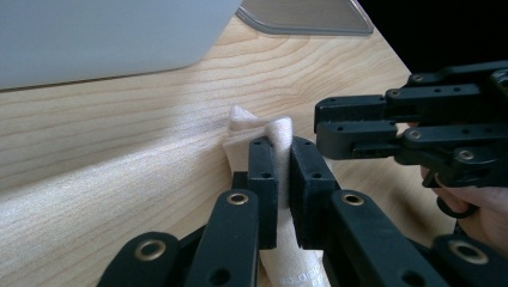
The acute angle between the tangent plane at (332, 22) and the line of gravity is 88 deg.
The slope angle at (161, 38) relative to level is 87 deg.
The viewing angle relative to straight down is 44 deg.
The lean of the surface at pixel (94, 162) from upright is 90 deg.
